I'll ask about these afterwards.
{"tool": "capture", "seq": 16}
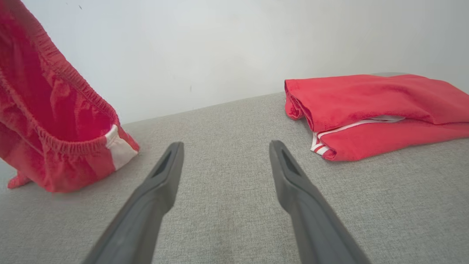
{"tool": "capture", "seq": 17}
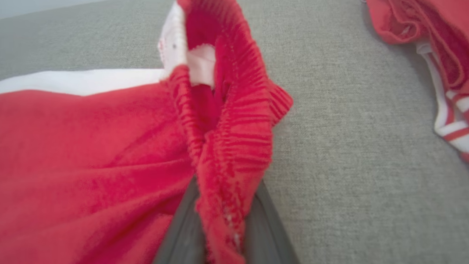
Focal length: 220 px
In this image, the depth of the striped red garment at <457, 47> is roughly 101 mm.
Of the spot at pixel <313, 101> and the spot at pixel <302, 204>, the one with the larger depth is the spot at pixel <313, 101>.
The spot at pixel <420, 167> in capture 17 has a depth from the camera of 99 mm.
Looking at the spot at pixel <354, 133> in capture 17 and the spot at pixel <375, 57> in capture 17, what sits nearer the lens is the spot at pixel <354, 133> in capture 17.
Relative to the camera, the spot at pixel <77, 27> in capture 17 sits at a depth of 226 mm.
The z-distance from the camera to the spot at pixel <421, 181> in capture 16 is 184 mm.
